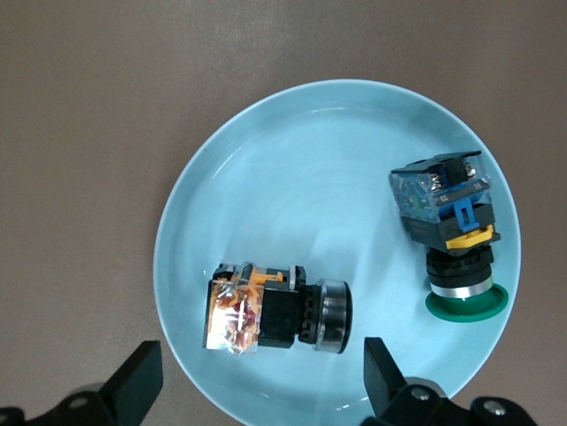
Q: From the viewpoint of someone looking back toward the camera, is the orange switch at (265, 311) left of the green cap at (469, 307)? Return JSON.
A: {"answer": "no"}
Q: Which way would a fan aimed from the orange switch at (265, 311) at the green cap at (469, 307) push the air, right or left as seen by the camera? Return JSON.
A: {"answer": "right"}
